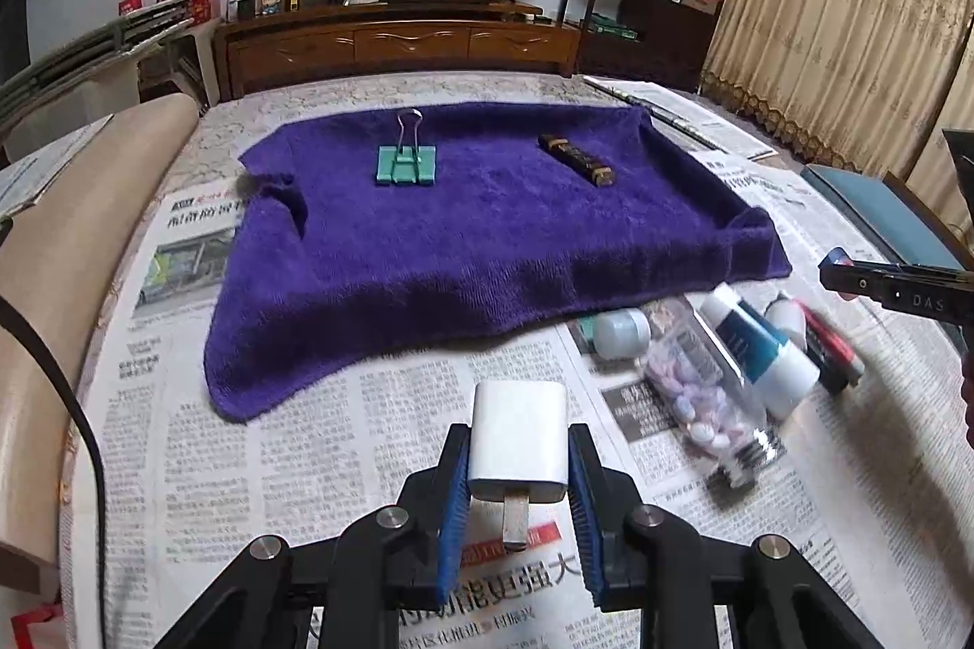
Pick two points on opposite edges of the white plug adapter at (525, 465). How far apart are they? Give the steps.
Actual span ≈ 2.4 cm
Edges: (468, 465), (567, 465)
Apparent span = 567 - 468 = 99 px
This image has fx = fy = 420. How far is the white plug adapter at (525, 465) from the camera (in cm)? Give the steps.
Depth = focal length · actual span / apparent span = 420 · 2.4 / 99 = 10.2 cm
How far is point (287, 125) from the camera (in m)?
0.259
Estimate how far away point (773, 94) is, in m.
1.939
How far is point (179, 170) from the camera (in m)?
0.277
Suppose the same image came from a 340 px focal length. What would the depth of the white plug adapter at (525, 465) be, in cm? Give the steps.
Depth = focal length · actual span / apparent span = 340 · 2.4 / 99 = 8.2 cm
